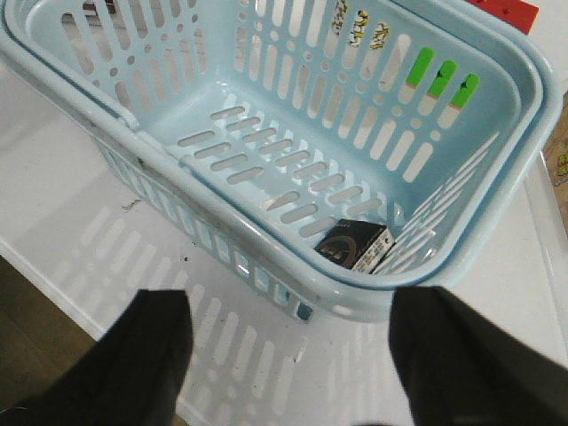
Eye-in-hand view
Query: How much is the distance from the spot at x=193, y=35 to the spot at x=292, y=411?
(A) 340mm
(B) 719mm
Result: A
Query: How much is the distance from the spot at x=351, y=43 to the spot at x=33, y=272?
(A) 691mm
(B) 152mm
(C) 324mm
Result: C
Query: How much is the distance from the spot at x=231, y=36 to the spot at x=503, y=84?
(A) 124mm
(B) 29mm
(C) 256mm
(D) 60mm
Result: C
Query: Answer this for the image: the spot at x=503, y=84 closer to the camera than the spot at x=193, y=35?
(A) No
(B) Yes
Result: B
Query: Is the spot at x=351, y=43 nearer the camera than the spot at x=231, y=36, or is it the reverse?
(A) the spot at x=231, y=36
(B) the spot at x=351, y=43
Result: B
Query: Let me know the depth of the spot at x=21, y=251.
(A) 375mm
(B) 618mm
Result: A
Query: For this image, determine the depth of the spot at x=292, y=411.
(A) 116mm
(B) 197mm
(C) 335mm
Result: C
